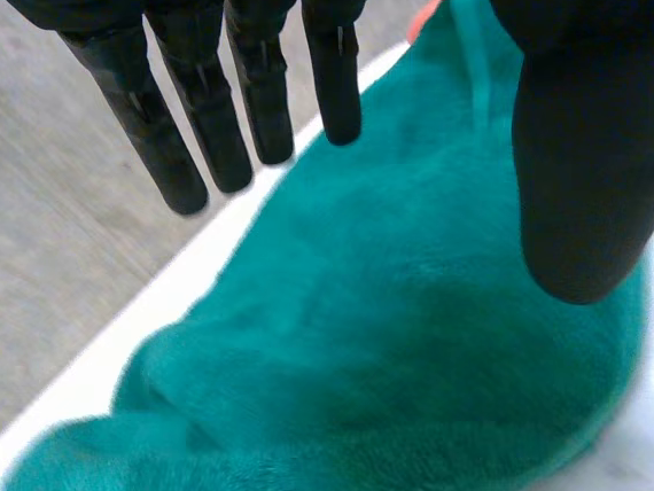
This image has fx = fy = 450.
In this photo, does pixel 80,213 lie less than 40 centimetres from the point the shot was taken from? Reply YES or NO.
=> NO
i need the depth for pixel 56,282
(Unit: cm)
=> Pixel 56,282 sits about 64 centimetres away.
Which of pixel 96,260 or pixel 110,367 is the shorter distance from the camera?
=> The nearer one is pixel 110,367.
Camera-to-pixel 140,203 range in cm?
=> Depth: 70 centimetres.
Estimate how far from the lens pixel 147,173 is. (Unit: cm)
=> About 71 centimetres from the camera.
